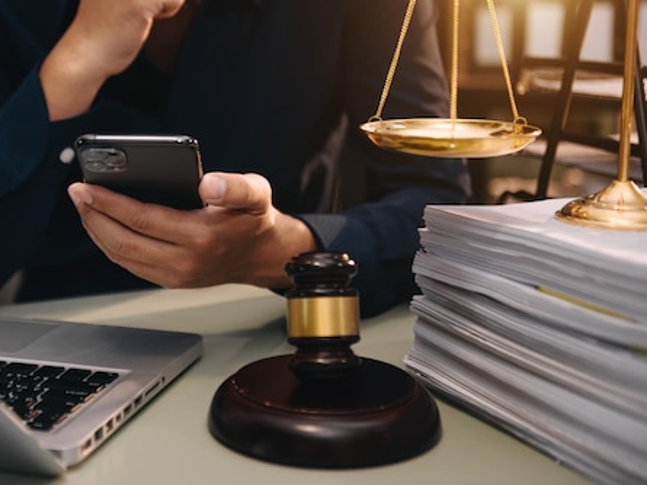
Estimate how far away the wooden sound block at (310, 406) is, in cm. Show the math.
Endpoints: (209, 409), (440, 416)
Physical size ≈ 14.9 cm
Size in the image = √((440 − 209)² + (416 − 409)²) = 231 px
Focal length ≈ 950 px
Depth = focal length × physical size ÷ size in the image = 950 × 14.9 ÷ 231 = 61.3 cm
